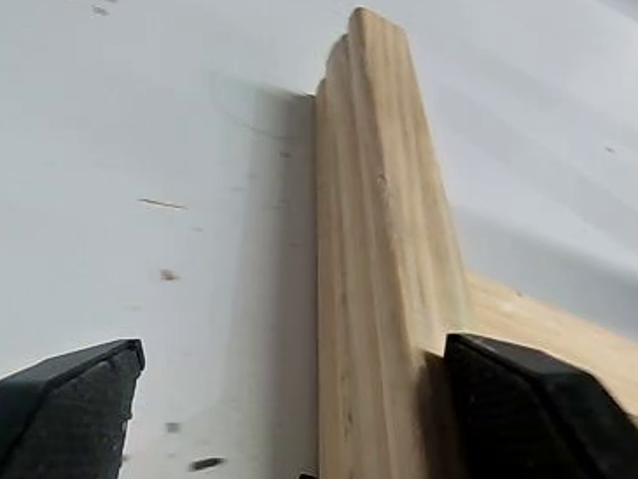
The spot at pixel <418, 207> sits 13.2 centimetres from the camera.
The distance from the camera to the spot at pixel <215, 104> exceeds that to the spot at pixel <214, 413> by 8.7 centimetres.
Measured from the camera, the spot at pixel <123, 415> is 8.1 centimetres away.
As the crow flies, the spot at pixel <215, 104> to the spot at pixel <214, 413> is 12.2 centimetres.
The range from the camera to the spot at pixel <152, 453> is 9.7 centimetres.
